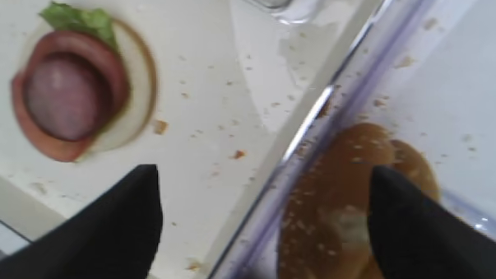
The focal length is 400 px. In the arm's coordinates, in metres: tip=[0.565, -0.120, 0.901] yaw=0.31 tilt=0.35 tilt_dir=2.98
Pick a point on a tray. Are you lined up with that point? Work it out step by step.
Tray: pixel (432, 72)
Where the gripper would land: (329, 97)
Offset right in the image ≈ 0.055 m
Offset up in the image ≈ 0.017 m
Image right, in the arm's axes = (cos(yaw), sin(yaw)) = (cos(0.31), sin(0.31)) = (0.952, 0.305)
Image up, in the arm's axes = (-sin(yaw), cos(yaw)) = (-0.305, 0.952)
Move = offset right · image right + offset up · image up = 0.055 · (0.952, 0.305) + 0.017 · (-0.305, 0.952) = (0.047, 0.033) m
Goal = tip + move = (0.565, -0.120) + (0.047, 0.033) = (0.612, -0.087) m
Length of the move = √(0.047² + 0.033²) = 0.057 m
Lined up (within 0.02 m)? 0.057 ≥ 0.02, so no
